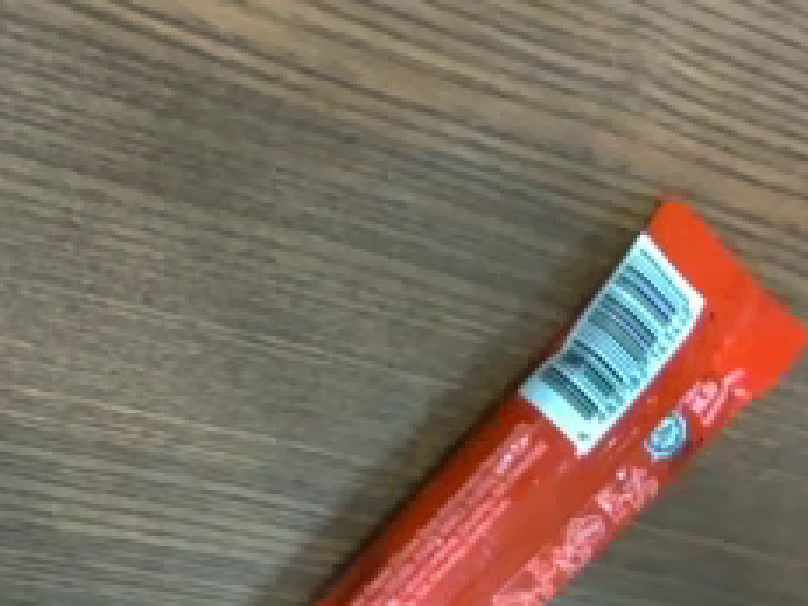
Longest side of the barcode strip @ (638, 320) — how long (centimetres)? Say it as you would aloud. three centimetres
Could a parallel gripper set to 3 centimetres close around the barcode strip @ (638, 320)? yep
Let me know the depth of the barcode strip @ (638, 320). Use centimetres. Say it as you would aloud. eighteen centimetres
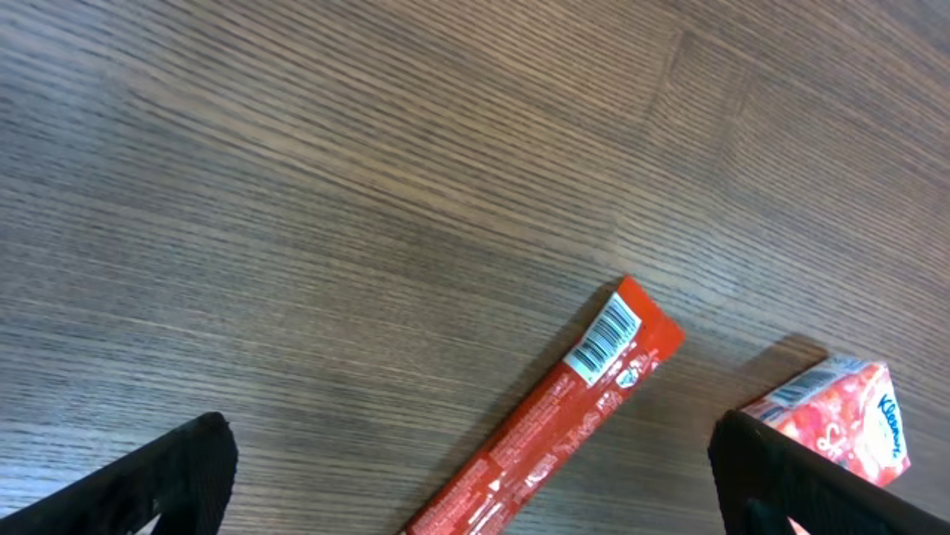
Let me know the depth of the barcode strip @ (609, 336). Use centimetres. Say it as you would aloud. eighteen centimetres
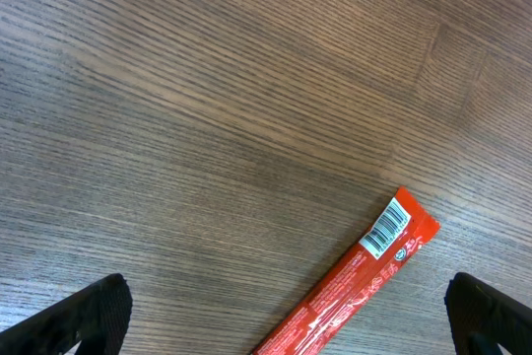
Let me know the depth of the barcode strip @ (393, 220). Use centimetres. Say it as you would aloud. eighteen centimetres
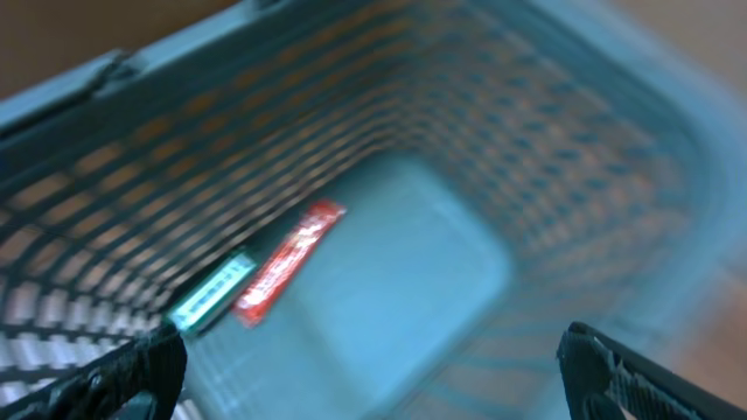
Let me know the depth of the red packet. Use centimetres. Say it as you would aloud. forty-two centimetres
